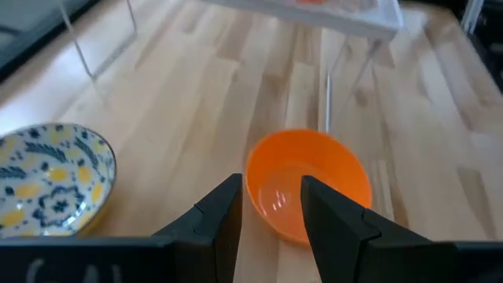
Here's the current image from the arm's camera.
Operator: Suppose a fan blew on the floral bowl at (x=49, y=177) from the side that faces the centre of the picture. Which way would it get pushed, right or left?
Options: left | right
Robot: left
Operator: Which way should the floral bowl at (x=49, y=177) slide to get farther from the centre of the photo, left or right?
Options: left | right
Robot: left
